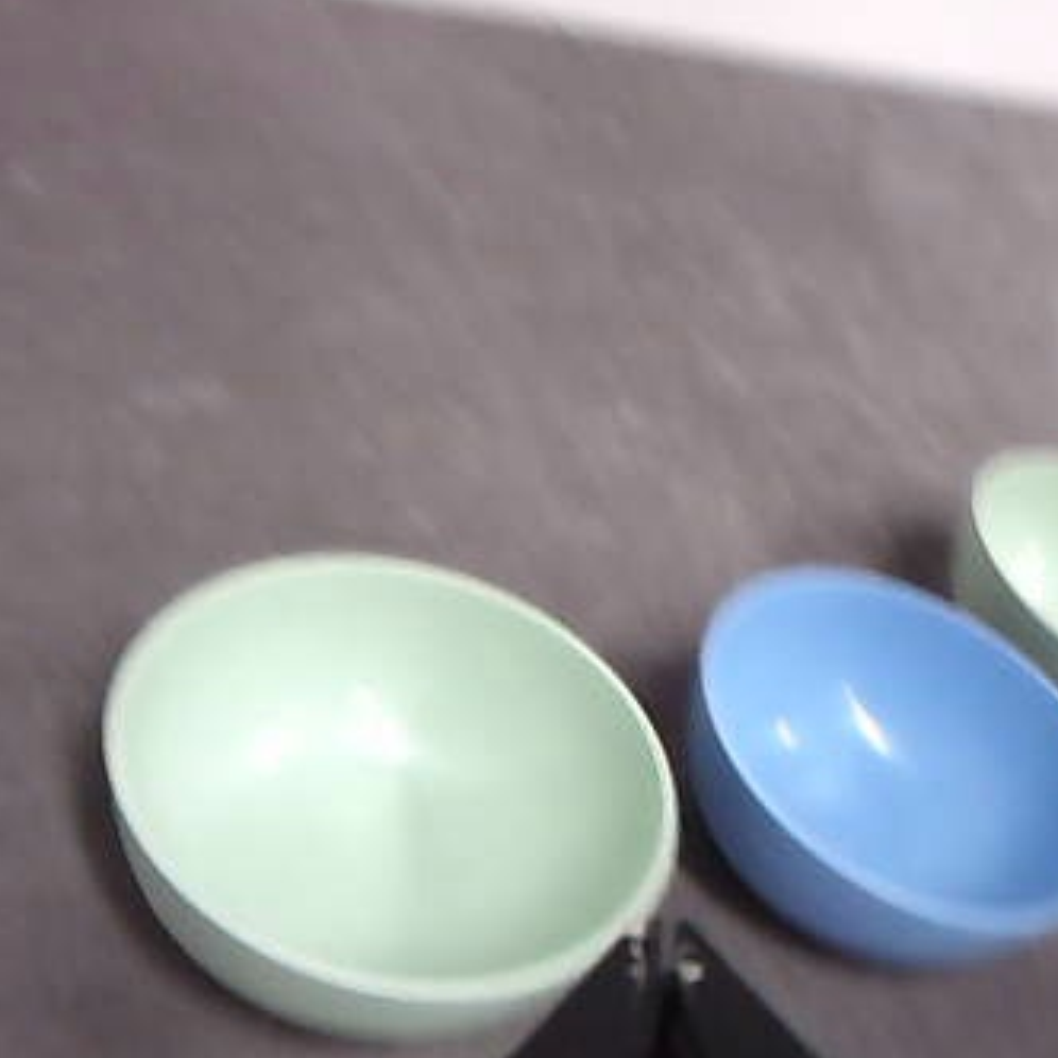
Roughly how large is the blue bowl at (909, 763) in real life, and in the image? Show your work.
Physical size ≈ 13.3 cm
Edges: (720, 605), (1046, 932)
Size in pixels = √((1046 - 720)² + (932 - 605)²) = 462 px
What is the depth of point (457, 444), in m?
0.535
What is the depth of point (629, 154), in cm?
76.9
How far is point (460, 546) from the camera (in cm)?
49.7
